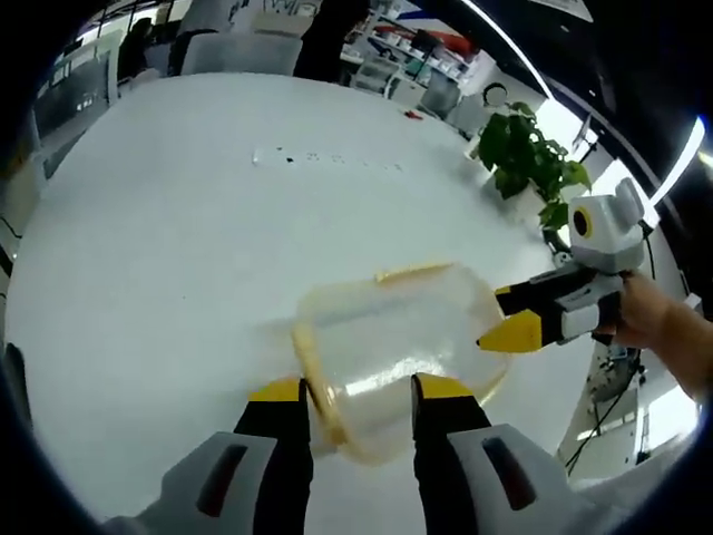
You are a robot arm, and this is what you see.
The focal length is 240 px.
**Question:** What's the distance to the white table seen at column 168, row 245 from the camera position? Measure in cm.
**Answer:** 17.3 cm.

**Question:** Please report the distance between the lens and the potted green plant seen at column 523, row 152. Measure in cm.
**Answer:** 41.3 cm.

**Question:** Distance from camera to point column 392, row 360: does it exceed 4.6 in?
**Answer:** Yep.

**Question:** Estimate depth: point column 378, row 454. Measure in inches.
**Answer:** 5.9 in.

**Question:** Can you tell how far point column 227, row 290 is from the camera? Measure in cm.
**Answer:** 18.1 cm.

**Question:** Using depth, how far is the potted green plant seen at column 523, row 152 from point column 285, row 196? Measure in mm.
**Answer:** 532 mm.

